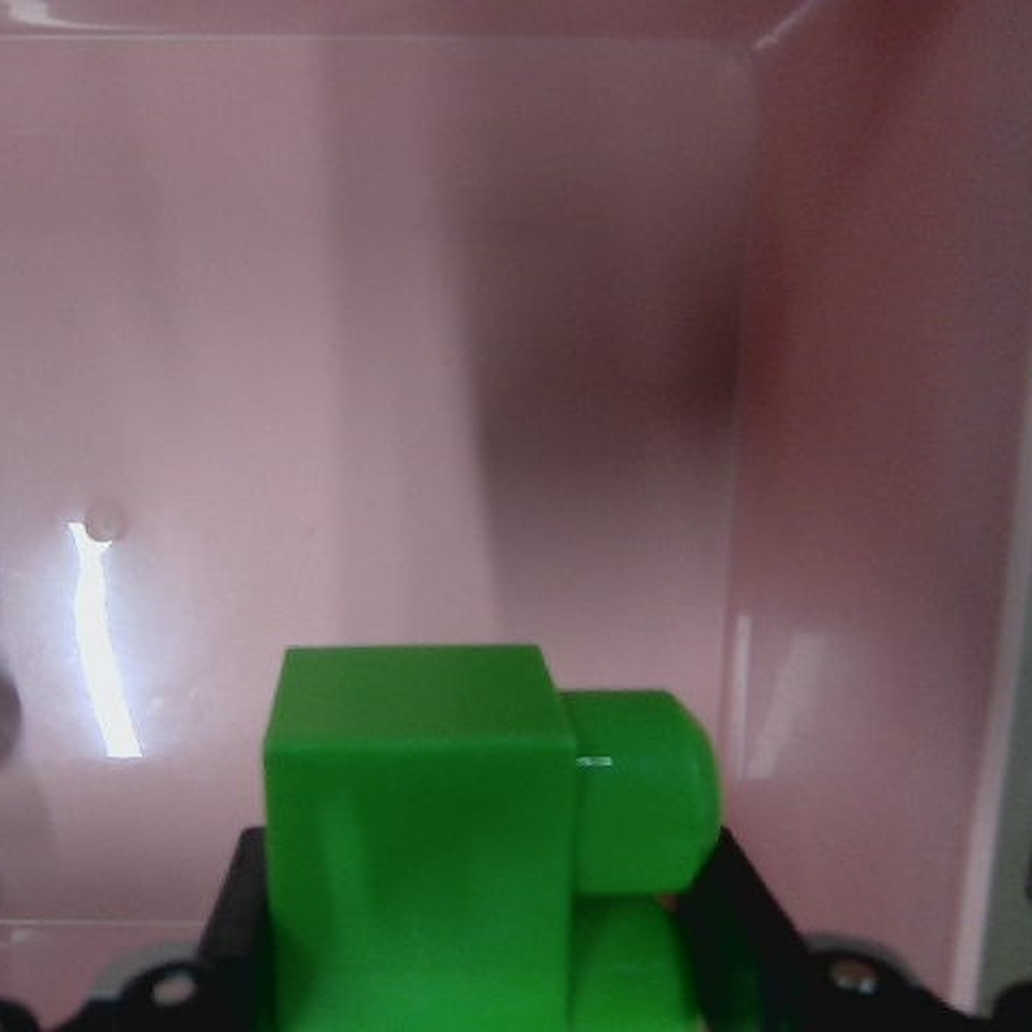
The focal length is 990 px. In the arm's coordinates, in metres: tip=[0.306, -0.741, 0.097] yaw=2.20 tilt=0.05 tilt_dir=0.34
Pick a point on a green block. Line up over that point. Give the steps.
Green block: pixel (420, 764)
Going straight down, the gripper lands at: (484, 883)
Error right in the picture: about -0.010 m
Error up in the picture: about 0.034 m
Picture right, in the arm's axes = (cos(yaw), sin(yaw)) = (cos(2.20), sin(2.20)) = (-0.589, 0.808)
Picture up, in the arm's axes = (-sin(yaw), cos(yaw)) = (-0.808, -0.589)
Move = error right * picture right + error up * picture up = -0.010 * (-0.589, 0.808) + 0.034 * (-0.808, -0.589) = (-0.022, -0.028) m
Goal = tip + move = (0.306, -0.741) + (-0.022, -0.028) = (0.284, -0.769) m
Length of the move = sqrt((-0.022)^2 + (-0.028)^2) = 0.036 m
Lined up before the move (within 0.02 m)? 0.036 >= 0.02, so no
